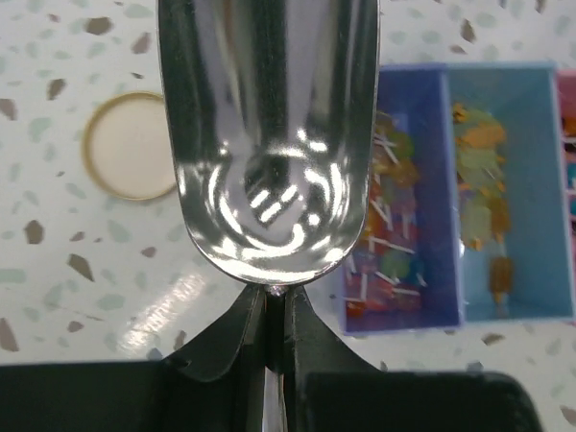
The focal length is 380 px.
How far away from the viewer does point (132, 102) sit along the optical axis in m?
0.303

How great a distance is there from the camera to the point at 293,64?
10.5cm

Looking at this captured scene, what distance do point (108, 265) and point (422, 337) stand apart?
25.4cm

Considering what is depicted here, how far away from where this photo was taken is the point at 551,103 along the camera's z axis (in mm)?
243

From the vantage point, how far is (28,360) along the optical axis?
28.2 cm

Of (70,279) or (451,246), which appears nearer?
(451,246)

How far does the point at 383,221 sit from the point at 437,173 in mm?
55

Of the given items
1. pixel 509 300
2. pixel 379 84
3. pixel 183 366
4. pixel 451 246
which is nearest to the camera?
pixel 183 366

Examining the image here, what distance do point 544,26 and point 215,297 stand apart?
36.7cm

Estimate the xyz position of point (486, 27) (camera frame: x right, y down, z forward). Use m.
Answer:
(0.174, -0.165, 0.323)

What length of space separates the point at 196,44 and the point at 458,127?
25.0cm

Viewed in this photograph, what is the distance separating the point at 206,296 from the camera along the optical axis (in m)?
0.291

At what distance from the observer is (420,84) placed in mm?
253

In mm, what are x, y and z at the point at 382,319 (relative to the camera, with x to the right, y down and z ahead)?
(64, 70, 249)

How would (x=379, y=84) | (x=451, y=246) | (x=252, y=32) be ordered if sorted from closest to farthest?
(x=252, y=32), (x=451, y=246), (x=379, y=84)

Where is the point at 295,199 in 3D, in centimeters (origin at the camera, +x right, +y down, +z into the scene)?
(0.2, -0.5, 12.1)

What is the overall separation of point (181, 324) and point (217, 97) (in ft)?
0.731

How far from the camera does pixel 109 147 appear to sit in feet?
0.979

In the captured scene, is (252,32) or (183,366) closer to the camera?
(183,366)

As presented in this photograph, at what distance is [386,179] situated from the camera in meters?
0.285

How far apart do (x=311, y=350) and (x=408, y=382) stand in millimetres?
48

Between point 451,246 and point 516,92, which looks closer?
point 451,246

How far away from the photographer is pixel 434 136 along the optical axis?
25.3 cm
